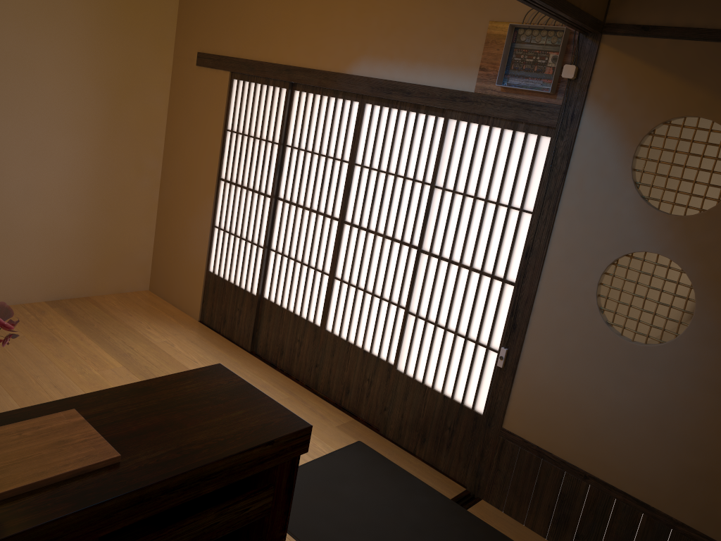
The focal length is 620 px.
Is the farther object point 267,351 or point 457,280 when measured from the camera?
point 267,351

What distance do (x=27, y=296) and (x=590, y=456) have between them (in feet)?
13.7

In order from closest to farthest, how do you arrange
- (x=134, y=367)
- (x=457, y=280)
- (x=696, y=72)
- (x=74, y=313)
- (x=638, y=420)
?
(x=696, y=72), (x=638, y=420), (x=457, y=280), (x=134, y=367), (x=74, y=313)

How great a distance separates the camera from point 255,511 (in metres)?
1.87

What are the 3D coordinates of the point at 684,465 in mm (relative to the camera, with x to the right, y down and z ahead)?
(1409, 924, 2712)

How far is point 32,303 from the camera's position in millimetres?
4854

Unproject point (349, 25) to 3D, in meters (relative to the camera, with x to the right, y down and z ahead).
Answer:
(-0.07, -1.40, 3.85)

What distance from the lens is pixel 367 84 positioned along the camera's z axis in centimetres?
378

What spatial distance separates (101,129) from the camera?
16.0 ft

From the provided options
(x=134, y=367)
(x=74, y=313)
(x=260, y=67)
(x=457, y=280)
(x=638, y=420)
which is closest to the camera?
(x=638, y=420)

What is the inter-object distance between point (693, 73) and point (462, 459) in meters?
2.26

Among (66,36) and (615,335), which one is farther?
(66,36)

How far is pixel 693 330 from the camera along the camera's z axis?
2.66 meters

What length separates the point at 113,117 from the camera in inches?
194

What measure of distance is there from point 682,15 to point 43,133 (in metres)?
4.17

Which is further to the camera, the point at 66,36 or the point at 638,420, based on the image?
the point at 66,36

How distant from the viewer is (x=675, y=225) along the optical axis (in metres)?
2.68

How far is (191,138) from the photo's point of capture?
504 cm

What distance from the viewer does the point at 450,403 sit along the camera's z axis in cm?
353

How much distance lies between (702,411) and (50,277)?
14.9ft

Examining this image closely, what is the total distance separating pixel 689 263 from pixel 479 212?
103 inches

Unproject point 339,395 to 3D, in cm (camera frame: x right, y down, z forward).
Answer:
(-14, 95, 416)

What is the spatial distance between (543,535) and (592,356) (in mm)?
983
